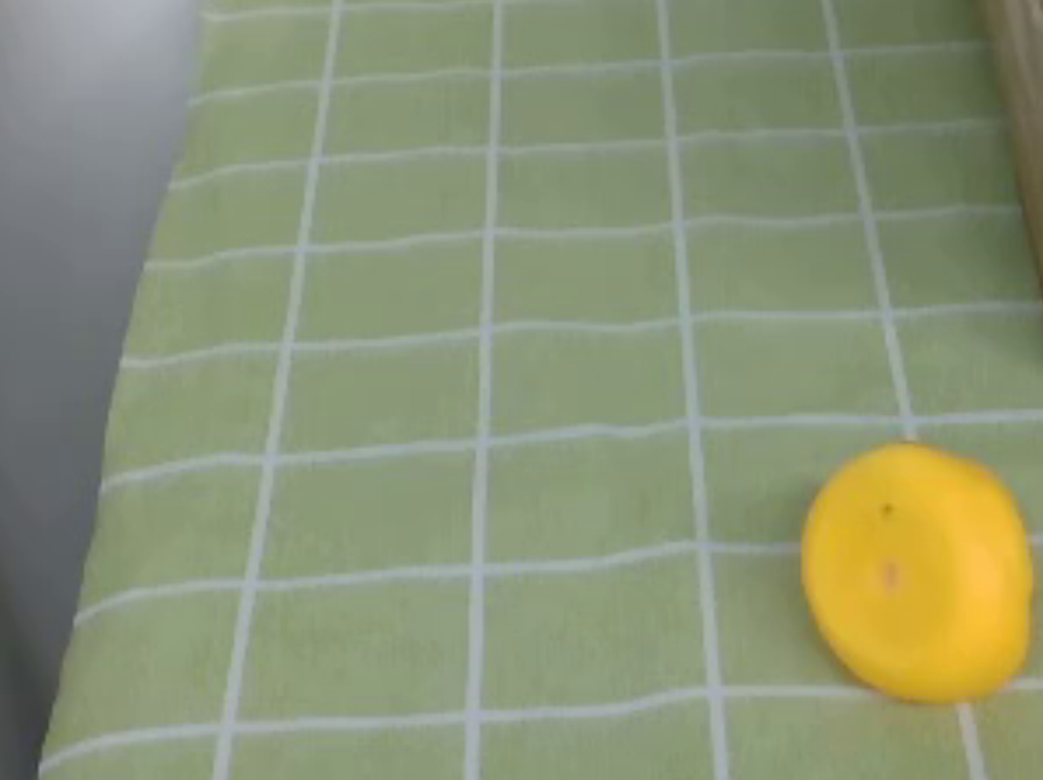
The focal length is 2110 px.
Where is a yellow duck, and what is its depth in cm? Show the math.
Location: (915, 571)
Opposite edges: (917, 445), (917, 701)
Apparent span = 701 - 445 = 256 px
True span ≈ 4.5 cm
Depth = focal length · true span / apparent span = 2110 · 4.5 / 256 = 37.1 cm
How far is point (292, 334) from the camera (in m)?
0.468
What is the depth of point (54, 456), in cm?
70.4
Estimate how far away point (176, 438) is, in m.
0.442
